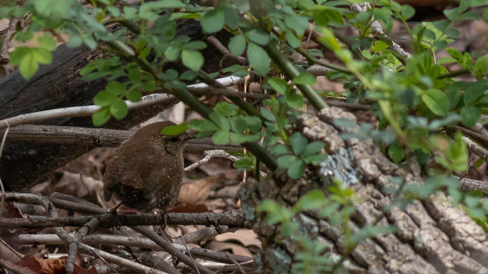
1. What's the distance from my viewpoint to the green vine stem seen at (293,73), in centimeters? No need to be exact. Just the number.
48
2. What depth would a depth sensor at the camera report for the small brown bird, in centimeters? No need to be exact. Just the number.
66
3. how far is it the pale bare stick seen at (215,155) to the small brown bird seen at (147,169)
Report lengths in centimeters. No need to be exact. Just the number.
8
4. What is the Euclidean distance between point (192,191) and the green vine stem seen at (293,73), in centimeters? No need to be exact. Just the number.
54
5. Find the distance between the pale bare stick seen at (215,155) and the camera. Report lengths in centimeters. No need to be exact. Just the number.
71
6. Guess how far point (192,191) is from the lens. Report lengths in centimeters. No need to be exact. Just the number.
101
